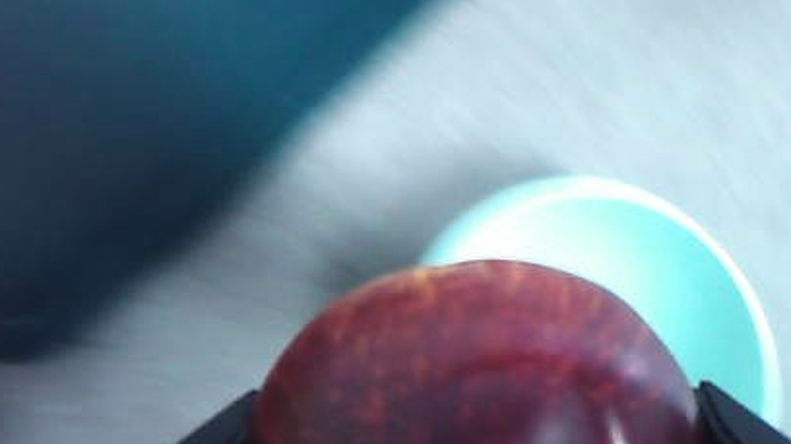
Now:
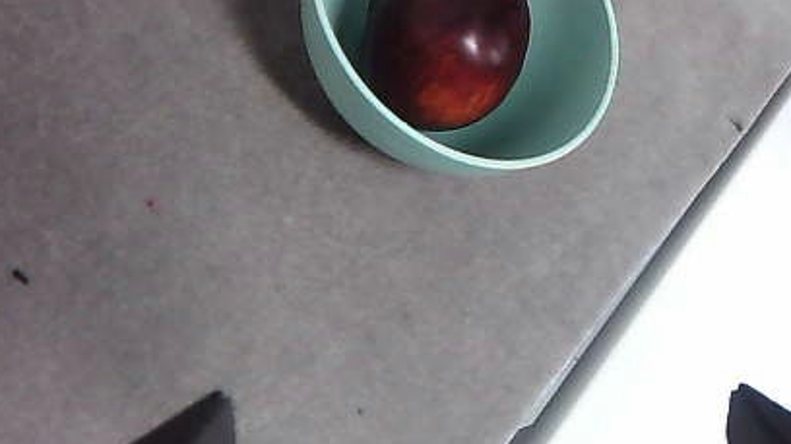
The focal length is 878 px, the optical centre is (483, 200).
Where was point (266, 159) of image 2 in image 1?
out of view
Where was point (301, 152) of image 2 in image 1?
out of view
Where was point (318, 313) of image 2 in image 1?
out of view
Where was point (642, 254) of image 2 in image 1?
out of view
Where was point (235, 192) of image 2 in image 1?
out of view
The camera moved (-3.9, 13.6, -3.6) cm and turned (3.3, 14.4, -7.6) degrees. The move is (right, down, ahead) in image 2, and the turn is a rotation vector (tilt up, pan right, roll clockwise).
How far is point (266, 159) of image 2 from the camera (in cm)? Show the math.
In image 1: out of view, so can't triangulate
Depth by eye ≈ 30.8 cm
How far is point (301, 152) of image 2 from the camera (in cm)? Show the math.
In image 1: out of view, so can't triangulate
Depth by eye ≈ 31.6 cm
